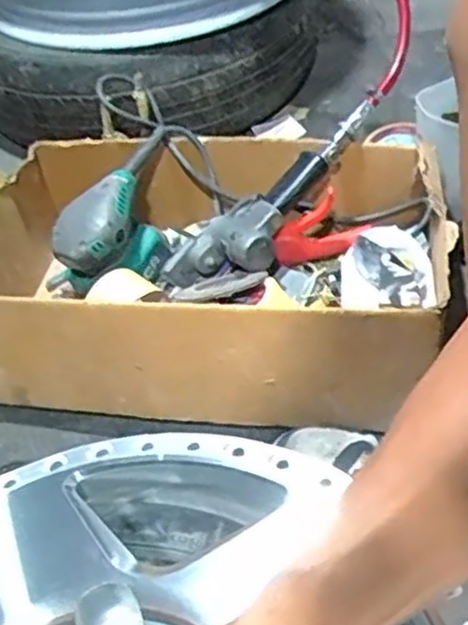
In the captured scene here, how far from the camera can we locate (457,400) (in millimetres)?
287

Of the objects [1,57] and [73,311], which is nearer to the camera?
[73,311]

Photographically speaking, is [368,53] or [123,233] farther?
[368,53]

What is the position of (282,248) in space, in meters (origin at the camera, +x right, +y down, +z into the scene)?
(0.056, -0.072, 0.830)

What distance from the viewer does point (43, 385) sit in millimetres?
726

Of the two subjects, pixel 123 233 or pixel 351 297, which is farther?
pixel 123 233

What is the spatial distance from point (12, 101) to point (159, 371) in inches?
22.10

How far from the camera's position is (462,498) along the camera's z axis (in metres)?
0.274

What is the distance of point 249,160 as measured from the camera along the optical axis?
840 mm

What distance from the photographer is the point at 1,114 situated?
1.098 metres

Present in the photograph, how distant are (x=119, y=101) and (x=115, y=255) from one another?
283 millimetres

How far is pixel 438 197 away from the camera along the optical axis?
71.5cm

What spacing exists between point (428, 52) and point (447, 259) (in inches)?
25.71

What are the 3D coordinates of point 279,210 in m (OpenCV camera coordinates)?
(0.050, -0.110, 0.788)

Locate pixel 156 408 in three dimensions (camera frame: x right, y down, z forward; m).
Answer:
(-0.074, 0.092, 0.710)

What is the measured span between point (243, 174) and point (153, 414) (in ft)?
0.991

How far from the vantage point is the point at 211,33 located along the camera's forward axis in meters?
0.970

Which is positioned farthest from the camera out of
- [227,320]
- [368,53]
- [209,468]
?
[368,53]

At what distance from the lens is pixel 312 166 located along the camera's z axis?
0.787m

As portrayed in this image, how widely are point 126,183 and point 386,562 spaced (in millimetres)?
589

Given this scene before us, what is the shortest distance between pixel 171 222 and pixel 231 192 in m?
0.106

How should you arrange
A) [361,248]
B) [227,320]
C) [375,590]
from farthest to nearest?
[361,248] → [227,320] → [375,590]

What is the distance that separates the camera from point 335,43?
1289mm
